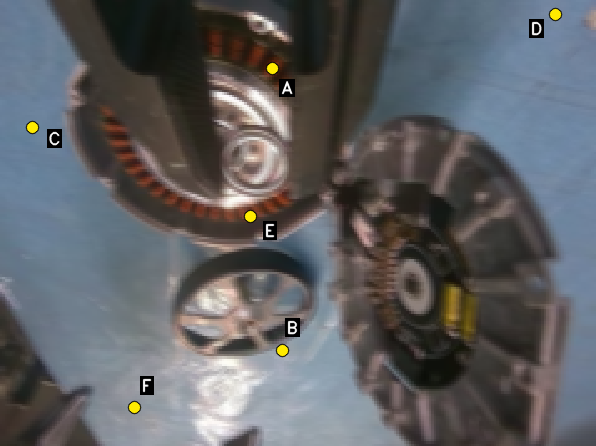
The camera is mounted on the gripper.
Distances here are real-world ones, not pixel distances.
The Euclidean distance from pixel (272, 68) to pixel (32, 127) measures 0.12 m.
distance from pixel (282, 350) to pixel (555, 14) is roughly 0.27 m
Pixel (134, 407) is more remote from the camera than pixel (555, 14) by 0.29 m.
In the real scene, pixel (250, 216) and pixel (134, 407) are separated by 0.37 m, point to point.
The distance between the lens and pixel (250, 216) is 0.16 m.
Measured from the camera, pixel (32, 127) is 0.16 m away.
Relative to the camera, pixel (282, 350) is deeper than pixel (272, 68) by 0.19 m.
